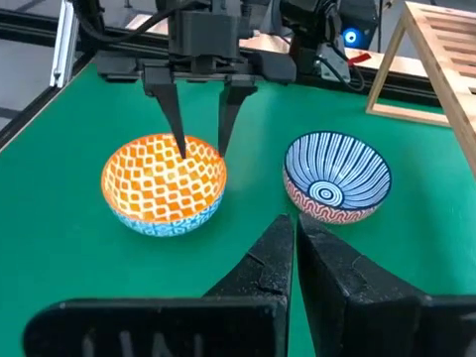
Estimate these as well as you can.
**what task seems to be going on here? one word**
grasping

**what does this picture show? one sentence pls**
A black robot gripper reaches into an orange-patterned bowl on a green surface, with a blue-striped bowl beside it.

**What's the grey-blue striped bowl near (337, 178)'s width?**
11.9 centimetres

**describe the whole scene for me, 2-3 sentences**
Two patterned bowls sit on a green surface, one with an orange and white inside on the left and one with blue and white stripes inside on the right. A black robot gripper reaches down with its fingers at the orange bowl, while another dark gripper shows at the bottom edge. Part of a slatted wooden rack stands at the right.

